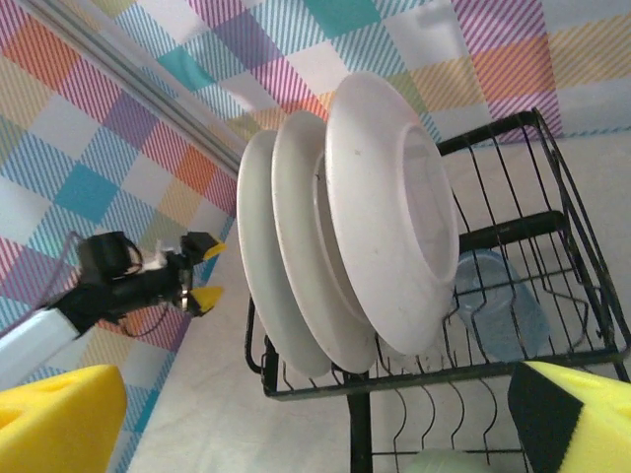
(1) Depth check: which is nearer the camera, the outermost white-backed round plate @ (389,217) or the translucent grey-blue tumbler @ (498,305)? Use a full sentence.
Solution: Of the outermost white-backed round plate @ (389,217) and the translucent grey-blue tumbler @ (498,305), the one in front from the camera's view is the outermost white-backed round plate.
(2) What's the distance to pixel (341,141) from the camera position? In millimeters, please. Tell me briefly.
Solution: The range from the camera to pixel (341,141) is 203 millimeters.
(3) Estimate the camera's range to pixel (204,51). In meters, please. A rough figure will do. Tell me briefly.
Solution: Along the camera's viewing axis, pixel (204,51) is 0.66 meters out.
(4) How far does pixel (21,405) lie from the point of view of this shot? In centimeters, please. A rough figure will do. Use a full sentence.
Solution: In this image, the depth of pixel (21,405) is roughly 7 centimeters.
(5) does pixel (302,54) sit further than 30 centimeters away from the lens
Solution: yep
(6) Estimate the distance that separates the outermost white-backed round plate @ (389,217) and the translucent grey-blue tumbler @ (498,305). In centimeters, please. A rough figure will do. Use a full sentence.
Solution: Measured in 3D, the distance from the outermost white-backed round plate @ (389,217) to the translucent grey-blue tumbler @ (498,305) is 20 centimeters.
